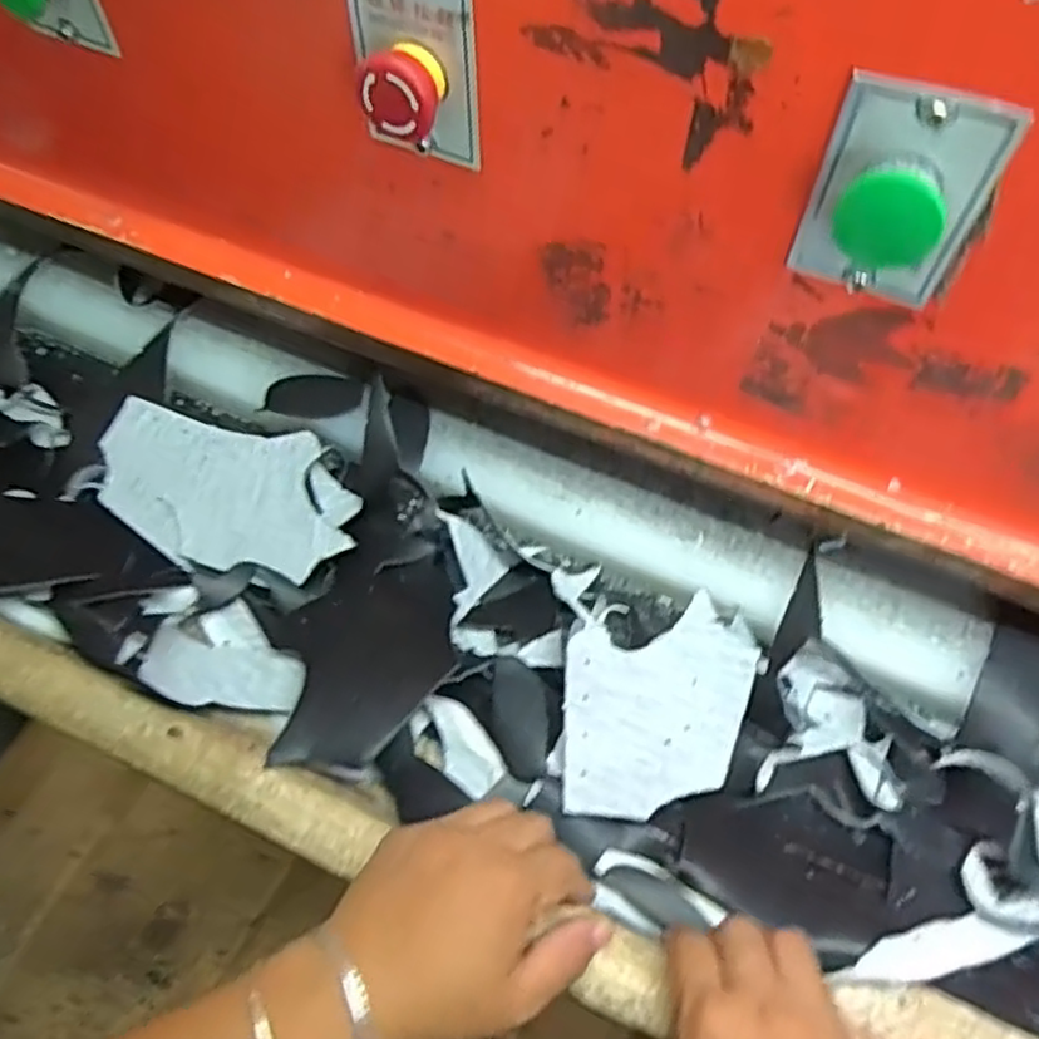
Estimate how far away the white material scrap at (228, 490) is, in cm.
55.2
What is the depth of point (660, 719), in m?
0.464
